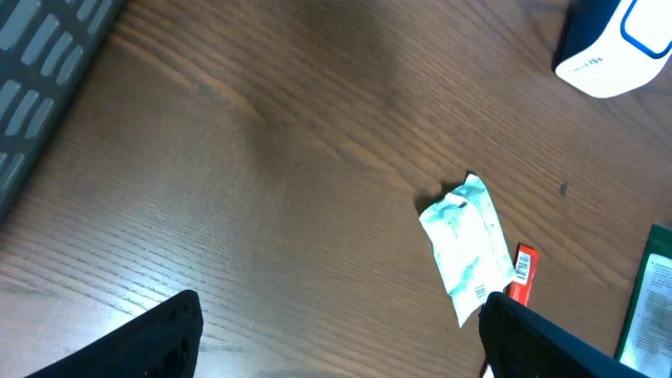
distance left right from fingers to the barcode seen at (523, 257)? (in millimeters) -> Right 207mm
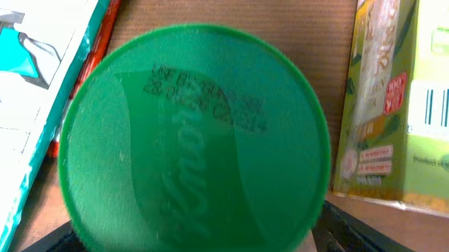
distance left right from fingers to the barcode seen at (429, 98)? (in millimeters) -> Right 78mm
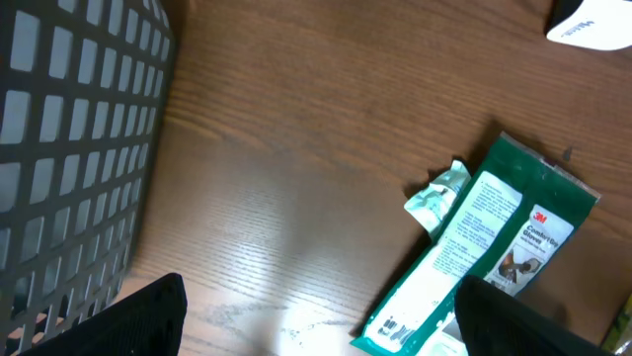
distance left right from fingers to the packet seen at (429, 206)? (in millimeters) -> Right 125mm
